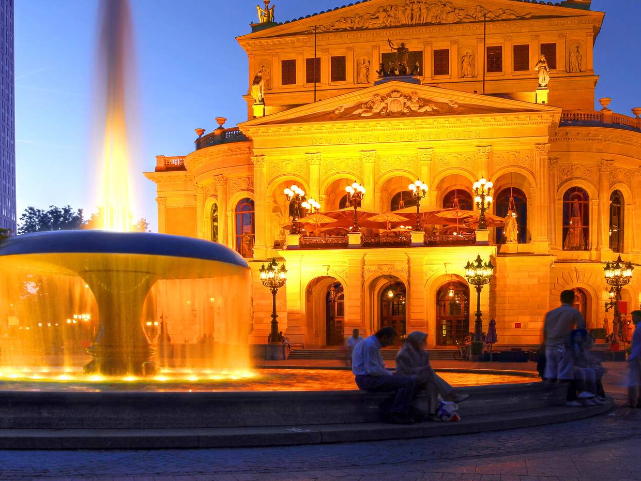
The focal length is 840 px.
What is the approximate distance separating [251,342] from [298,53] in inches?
694

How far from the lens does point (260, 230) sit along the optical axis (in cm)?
4435

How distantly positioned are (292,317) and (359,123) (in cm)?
1042

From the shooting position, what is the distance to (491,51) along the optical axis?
47.1m

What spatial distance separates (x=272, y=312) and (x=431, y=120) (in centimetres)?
1257

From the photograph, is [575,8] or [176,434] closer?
[176,434]

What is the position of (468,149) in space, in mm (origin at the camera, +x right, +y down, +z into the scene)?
(7465, -4591, 41956)

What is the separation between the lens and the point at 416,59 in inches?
1864

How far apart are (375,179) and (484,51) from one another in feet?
35.3

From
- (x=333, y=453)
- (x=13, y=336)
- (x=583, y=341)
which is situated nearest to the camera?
(x=333, y=453)

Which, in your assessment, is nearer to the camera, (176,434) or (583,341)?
(176,434)

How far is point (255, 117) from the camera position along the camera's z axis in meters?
45.0

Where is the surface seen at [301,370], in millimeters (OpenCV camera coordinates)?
(-403, 2793, 18121)

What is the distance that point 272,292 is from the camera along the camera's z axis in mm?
37820

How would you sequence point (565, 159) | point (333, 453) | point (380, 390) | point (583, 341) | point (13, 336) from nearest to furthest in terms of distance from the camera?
point (333, 453) < point (380, 390) < point (583, 341) < point (13, 336) < point (565, 159)

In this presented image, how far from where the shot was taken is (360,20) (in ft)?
158

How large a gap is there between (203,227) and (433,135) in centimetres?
1508

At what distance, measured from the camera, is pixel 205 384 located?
12.3 metres

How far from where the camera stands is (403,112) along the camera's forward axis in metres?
42.0

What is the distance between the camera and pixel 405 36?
4759 centimetres

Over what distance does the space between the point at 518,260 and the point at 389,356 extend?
10190 millimetres

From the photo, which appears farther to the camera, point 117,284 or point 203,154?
point 203,154

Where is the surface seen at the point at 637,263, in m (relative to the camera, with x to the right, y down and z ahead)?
(17.14, 1.24, 44.95)
